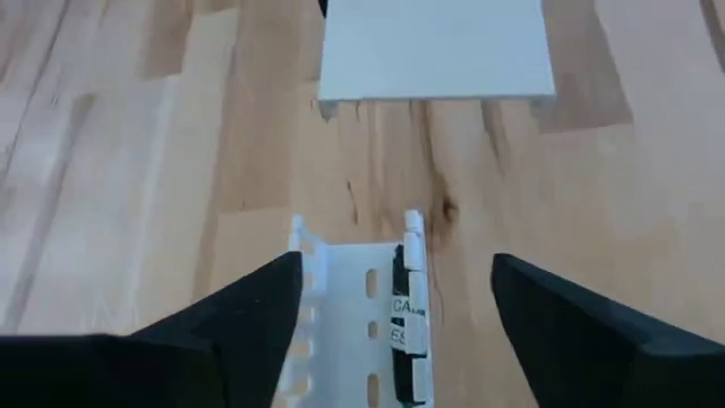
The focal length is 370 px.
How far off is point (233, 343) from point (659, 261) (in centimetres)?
16.4

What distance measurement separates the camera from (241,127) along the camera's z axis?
22.0cm

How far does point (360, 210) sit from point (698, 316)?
0.466 feet

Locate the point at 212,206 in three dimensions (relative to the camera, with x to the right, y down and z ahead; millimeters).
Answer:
(-86, -1, 205)

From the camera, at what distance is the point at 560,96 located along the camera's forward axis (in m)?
0.18

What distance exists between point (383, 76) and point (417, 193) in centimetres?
10.9

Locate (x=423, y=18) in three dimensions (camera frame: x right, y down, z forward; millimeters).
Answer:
(12, -40, 78)

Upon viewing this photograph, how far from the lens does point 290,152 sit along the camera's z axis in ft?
0.67

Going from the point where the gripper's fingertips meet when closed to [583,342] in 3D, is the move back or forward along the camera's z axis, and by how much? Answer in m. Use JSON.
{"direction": "back", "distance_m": 0.042}

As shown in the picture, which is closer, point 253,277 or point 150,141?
point 253,277

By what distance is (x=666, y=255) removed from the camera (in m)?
0.15

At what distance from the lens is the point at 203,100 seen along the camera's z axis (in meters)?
0.23

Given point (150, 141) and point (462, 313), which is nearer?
point (462, 313)

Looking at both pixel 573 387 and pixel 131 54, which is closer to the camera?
pixel 573 387

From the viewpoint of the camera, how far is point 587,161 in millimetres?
167

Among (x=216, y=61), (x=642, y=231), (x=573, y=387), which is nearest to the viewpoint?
(x=573, y=387)

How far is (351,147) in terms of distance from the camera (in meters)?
0.20

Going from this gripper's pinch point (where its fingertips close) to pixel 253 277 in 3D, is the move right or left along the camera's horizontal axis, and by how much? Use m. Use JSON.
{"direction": "left", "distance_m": 0.036}

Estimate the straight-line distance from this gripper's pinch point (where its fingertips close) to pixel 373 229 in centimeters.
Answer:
7.0

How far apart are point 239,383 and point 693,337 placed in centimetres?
7.8

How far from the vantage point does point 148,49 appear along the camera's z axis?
0.27m

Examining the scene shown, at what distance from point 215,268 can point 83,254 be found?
3.58 inches

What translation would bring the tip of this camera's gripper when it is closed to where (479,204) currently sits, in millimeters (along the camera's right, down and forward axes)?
(43, -21, 62)

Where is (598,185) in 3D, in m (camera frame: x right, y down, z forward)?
(0.104, -0.010, 0.162)

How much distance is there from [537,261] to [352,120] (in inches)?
4.62

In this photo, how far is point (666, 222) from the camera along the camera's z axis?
0.494 feet

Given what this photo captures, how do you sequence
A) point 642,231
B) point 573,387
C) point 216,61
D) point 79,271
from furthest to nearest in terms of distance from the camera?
point 216,61, point 79,271, point 642,231, point 573,387
